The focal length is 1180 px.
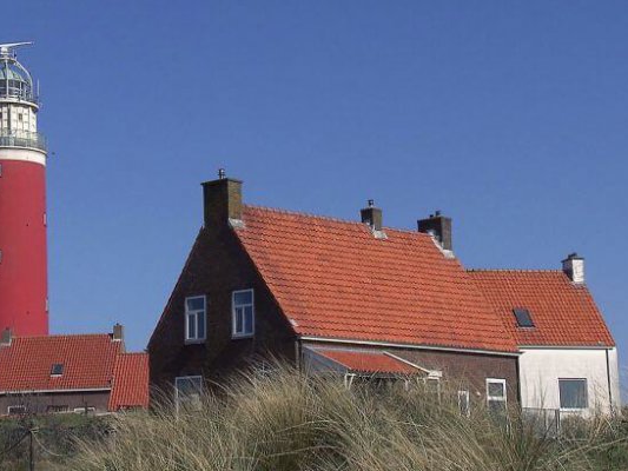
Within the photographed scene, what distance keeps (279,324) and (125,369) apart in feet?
77.8

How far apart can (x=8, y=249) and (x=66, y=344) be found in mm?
5283

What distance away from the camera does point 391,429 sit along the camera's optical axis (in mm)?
9448

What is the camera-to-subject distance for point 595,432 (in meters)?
9.48

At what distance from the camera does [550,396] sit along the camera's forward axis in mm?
34975

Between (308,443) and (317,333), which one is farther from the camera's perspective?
(317,333)

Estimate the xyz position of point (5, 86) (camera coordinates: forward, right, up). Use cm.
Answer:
(5894, -1557, 752)

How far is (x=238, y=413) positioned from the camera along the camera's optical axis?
36.2 feet

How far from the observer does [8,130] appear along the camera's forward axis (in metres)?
57.1

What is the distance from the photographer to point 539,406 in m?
9.92

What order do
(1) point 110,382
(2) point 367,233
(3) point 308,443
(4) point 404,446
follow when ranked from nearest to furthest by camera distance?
1. (4) point 404,446
2. (3) point 308,443
3. (2) point 367,233
4. (1) point 110,382

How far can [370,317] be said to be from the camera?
104 feet

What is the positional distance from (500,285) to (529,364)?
3.24 metres

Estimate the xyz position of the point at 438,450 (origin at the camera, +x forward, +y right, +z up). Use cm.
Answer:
(851, 90, -154)

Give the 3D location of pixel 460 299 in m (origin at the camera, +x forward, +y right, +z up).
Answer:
(35.74, 4.40, -1.94)

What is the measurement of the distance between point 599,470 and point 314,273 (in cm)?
2308

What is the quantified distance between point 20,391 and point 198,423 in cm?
4157

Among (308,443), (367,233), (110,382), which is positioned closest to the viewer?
(308,443)

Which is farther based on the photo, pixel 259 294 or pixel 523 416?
pixel 259 294

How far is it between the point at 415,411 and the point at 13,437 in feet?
50.5

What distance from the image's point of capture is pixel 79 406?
50375 millimetres

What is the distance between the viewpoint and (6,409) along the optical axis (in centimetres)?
5148

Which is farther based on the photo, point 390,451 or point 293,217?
point 293,217
